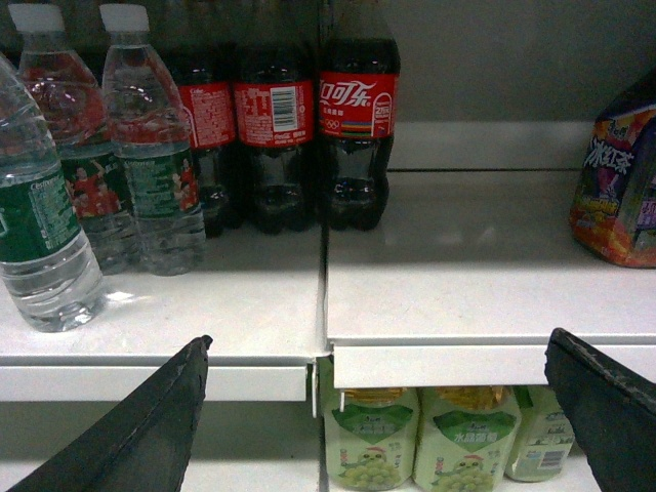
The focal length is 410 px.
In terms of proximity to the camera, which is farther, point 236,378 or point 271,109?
point 271,109

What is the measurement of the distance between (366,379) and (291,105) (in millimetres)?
260

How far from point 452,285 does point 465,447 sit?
0.547ft

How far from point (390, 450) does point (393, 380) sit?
0.171 m

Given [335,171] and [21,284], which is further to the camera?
[335,171]

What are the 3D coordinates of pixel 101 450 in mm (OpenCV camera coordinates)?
(-36, 30, 63)

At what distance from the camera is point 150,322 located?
334 millimetres

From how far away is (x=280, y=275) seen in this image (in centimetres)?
39.8

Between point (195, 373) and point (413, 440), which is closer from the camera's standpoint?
point (195, 373)

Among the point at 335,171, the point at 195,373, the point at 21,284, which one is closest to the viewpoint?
the point at 195,373

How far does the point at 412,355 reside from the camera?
11.58 inches

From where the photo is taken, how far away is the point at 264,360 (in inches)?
12.04

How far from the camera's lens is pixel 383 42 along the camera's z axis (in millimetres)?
382

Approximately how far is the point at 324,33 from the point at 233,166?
195mm

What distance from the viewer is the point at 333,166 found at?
16.76 inches

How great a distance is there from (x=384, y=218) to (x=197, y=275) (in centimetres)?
21.9

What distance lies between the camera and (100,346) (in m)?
0.307

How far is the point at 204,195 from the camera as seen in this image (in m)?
0.426

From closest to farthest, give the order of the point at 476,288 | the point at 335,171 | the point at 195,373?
the point at 195,373 < the point at 476,288 < the point at 335,171

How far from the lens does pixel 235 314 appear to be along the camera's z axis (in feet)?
1.135

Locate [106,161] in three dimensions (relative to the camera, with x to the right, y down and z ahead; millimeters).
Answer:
(-195, -79, 348)

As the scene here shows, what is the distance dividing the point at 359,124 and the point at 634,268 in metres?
0.292

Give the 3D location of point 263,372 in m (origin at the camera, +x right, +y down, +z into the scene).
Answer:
(-0.053, 0.087, 0.301)
